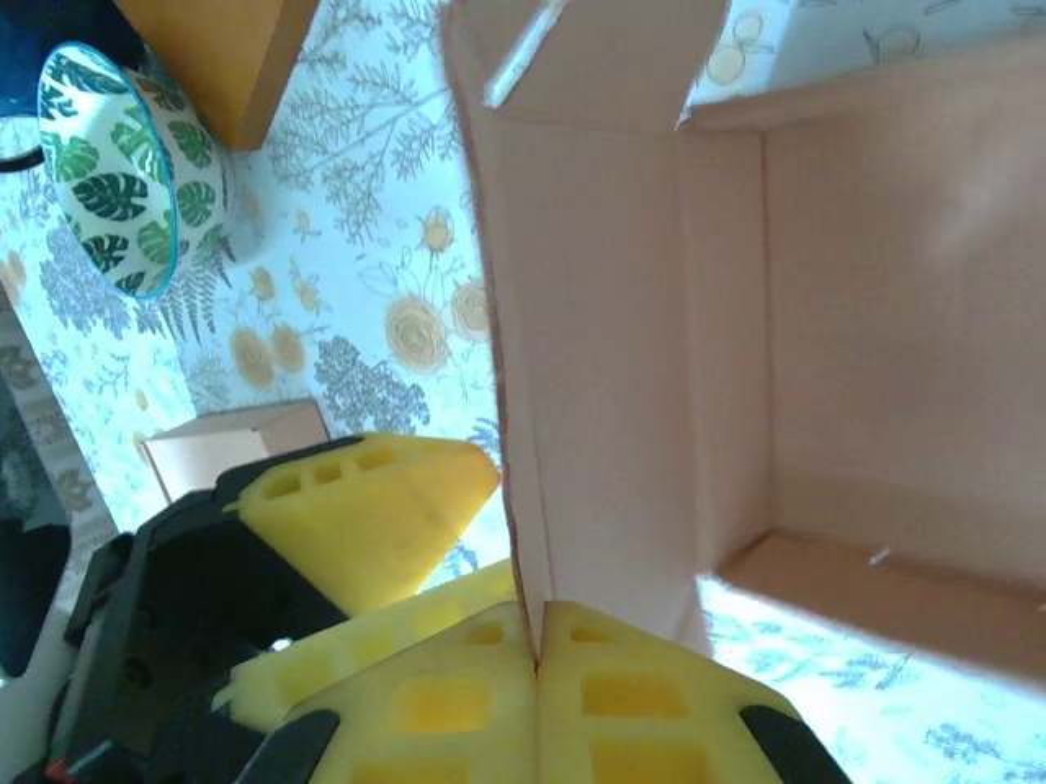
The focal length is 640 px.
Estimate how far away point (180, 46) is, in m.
0.308
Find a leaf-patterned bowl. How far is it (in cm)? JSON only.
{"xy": [136, 167], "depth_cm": 36.3}
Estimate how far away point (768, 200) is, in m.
0.199
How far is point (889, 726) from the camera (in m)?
0.243
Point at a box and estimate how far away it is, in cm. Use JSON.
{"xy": [772, 314], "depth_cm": 21.0}
